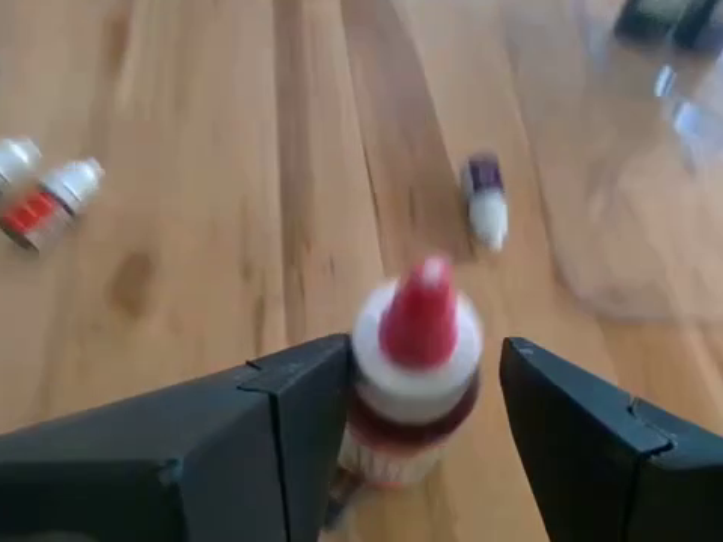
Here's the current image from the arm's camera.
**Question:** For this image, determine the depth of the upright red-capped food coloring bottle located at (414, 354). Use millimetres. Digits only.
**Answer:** 91

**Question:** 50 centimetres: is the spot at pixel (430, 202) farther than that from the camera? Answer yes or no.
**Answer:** No.

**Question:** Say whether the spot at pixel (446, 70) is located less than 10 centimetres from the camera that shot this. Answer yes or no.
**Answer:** No.

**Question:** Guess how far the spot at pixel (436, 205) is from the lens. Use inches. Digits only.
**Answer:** 9.4

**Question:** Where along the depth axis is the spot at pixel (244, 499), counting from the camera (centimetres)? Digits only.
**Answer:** 5.2

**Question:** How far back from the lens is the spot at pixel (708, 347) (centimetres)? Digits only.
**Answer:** 19.9

